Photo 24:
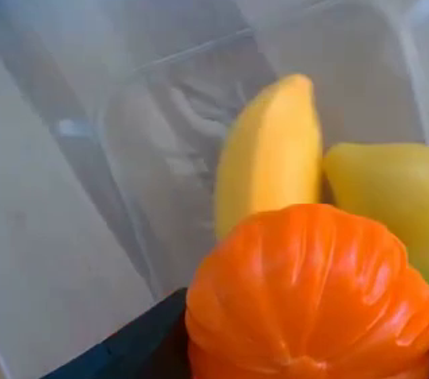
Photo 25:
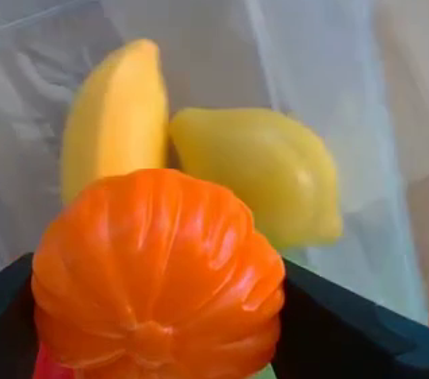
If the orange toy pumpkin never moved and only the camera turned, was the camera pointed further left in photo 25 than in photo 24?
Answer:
no
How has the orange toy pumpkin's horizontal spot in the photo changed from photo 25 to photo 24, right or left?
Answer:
right
